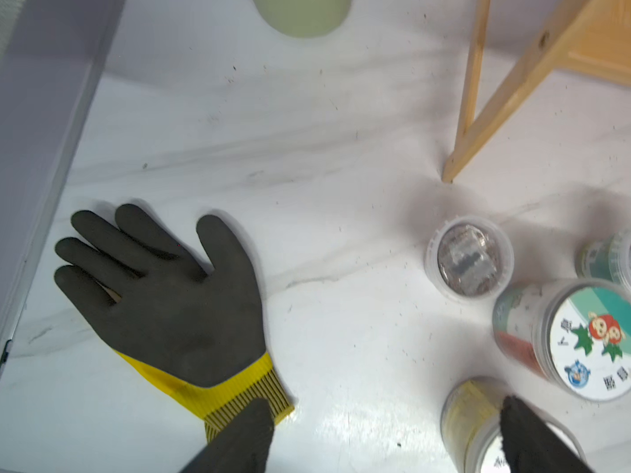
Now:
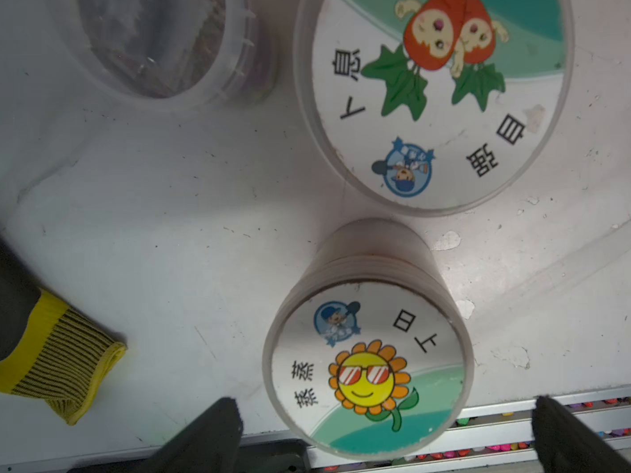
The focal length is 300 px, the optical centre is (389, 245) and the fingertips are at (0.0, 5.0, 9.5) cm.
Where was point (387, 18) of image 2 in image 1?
[584, 315]
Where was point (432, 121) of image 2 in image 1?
[592, 359]
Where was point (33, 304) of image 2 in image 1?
[259, 357]
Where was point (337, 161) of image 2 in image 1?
[551, 361]
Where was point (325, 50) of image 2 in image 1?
[559, 317]
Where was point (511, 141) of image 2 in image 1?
[622, 379]
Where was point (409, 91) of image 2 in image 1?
[586, 343]
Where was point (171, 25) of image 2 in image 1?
[473, 268]
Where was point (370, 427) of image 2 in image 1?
out of view
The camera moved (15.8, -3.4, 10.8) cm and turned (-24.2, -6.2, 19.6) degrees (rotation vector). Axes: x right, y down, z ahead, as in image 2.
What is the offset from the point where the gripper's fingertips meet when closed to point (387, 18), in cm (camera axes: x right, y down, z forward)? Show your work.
In image 1: (584, 315)
Lens distortion: small
Corrected for the turn = (584, 315) rotated by (24.2, 6.2, -19.6) degrees = (634, 104)
Parallax in x = 634 − 387 = 247 px
Pixels from centre = 634 − 389 = 245 px
Depth = (focal length × move right − pixels from centre × move ahead) ÷ parallax = (300 × 15.8 − 245 × 10.8) ÷ 247 = (4740 − 2646) ÷ 247 = 2094 ÷ 247 = 8.5 cm
Right of the camera ≈ -0.1 cm
Down from the camera ≈ -6.0 cm
Offset = (right, down, depth) − fingertips = (-0.1, -6.0, 8.5) − (0.0, 5.0, 9.5) = (-0.1, -11.0, -1.0) cm
Between the fingers? no
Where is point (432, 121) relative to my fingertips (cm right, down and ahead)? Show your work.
In image 1: (592, 359)
Lens distortion: small
Corrected for the turn = (592, 359) rotated by (24.2, 6.2, -19.6) degrees = (645, 149)
Parallax in x = 645 − 432 = 213 px
Pixels from centre = 645 − 389 = 256 px
Depth = (focal length × move right − pixels from centre × move ahead) ÷ parallax = (300 × 15.8 − 256 × 10.8) ÷ 213 = (4740 − 2764.8) ÷ 213 = 1975.2 ÷ 213 = 9.3 cm
Right of the camera ≈ 1.3 cm
Down from the camera ≈ -3.6 cm
Offset = (right, down, depth) − fingertips = (1.3, -3.6, 9.3) − (0.0, 5.0, 9.5) = (1.3, -8.6, -0.2) cm
Between the fingers? no
